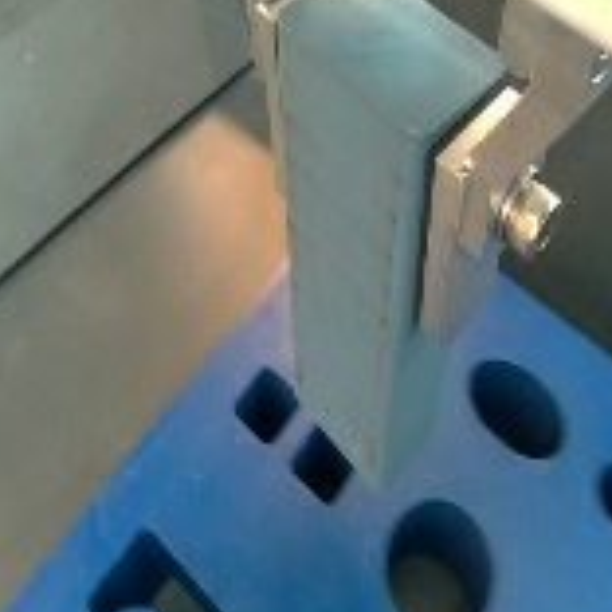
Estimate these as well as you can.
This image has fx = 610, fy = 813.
Does point column 264, row 147 lie farther from the camera than point column 417, row 288?

Yep

Compute the depth of point column 33, row 9 in camera coordinates.

About 377 mm

i need the depth for point column 49, row 594

About 235 mm

Given point column 162, row 284 and point column 574, row 496, return the one farther from the camera.

Point column 162, row 284

